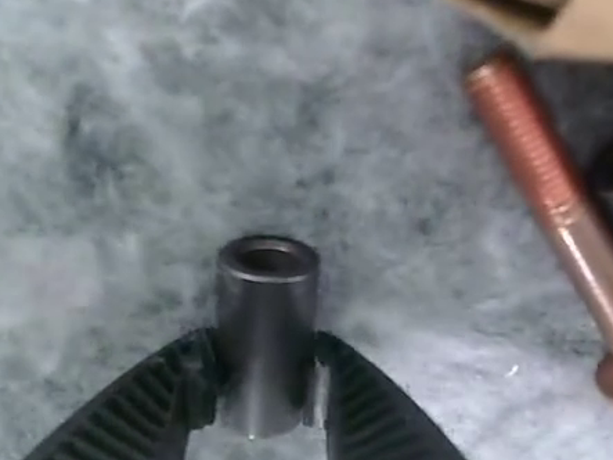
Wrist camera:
The dark sleeve @ (x=266, y=329) sits 111 millimeters from the camera.
The camera sees the copper bolt @ (x=556, y=230) at a depth of 112 millimeters.
In camera coordinates, the spot at (x=527, y=419) has a depth of 135 millimeters.
The range from the camera to the spot at (x=590, y=426) is 135 millimeters.
The camera sees the spot at (x=169, y=15) at a depth of 110 millimeters.
The depth of the spot at (x=17, y=39) is 112 millimeters.
